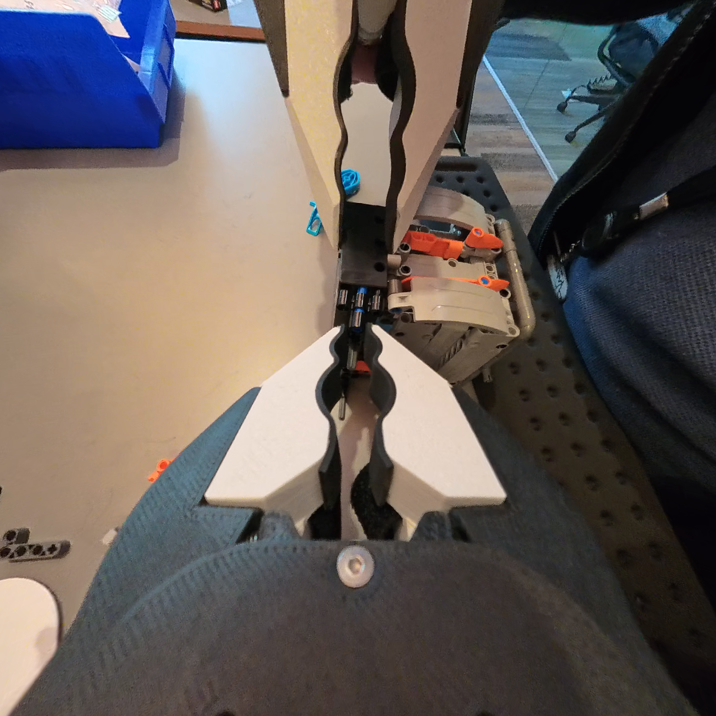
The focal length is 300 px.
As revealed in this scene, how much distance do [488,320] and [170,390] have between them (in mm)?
217

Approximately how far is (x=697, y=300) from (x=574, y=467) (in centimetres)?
12.0

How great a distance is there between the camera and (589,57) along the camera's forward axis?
9.121ft

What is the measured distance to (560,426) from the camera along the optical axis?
0.218m

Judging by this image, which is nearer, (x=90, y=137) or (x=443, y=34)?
(x=443, y=34)

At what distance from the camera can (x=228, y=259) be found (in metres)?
0.271

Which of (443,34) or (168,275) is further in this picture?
(168,275)

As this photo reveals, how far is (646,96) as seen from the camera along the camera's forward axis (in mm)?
196

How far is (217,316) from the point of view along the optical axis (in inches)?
9.73

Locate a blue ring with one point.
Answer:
(360, 311)

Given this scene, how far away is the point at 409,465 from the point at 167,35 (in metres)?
0.527

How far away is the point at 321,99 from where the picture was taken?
0.392 feet

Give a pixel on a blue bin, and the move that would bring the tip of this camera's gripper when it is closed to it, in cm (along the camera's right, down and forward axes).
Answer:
(77,77), offset (-23.6, -22.1, 10.1)

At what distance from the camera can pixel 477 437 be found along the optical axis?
77 millimetres

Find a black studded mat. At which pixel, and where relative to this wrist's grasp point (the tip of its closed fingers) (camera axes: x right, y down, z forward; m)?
(550,387), offset (0.147, 0.038, 0.078)

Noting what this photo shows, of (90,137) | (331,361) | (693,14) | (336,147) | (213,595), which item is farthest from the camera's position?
(90,137)

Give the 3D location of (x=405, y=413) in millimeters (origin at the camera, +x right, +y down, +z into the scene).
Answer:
(13, 15, 84)

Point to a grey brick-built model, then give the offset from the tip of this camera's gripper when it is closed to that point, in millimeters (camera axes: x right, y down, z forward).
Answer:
[453, 298], offset (48, -14, -1)

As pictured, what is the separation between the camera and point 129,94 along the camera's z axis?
0.270 m

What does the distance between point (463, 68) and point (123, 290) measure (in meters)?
0.274

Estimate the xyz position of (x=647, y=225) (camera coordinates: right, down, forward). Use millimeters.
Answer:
(191, -87, 198)
